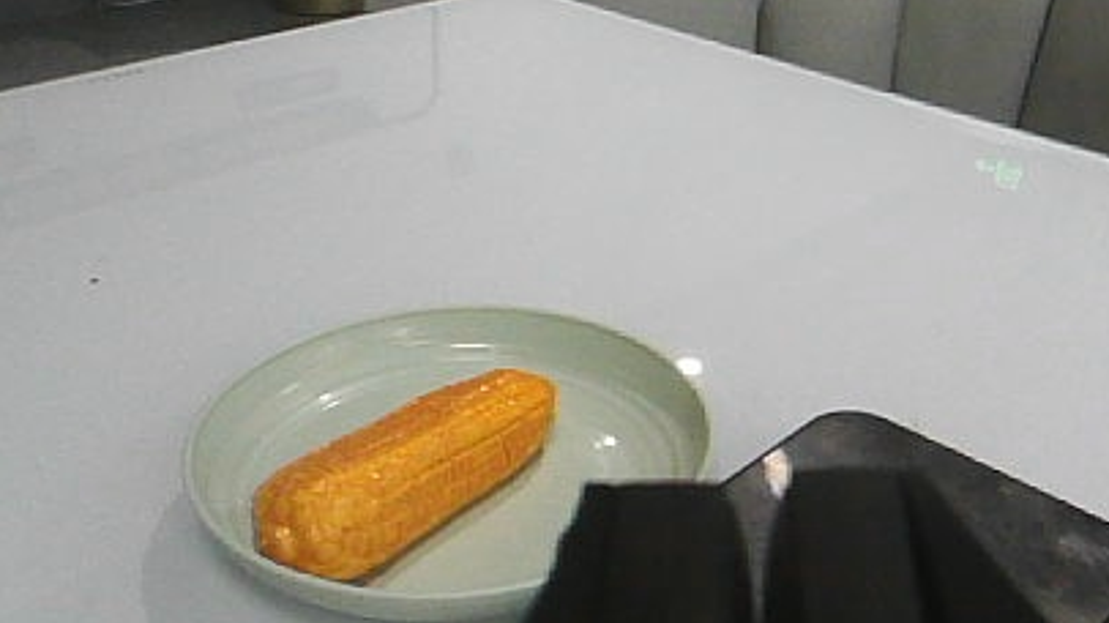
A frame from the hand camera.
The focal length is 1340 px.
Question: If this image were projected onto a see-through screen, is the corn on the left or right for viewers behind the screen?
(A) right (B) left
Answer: A

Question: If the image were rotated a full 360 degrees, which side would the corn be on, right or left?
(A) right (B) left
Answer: B

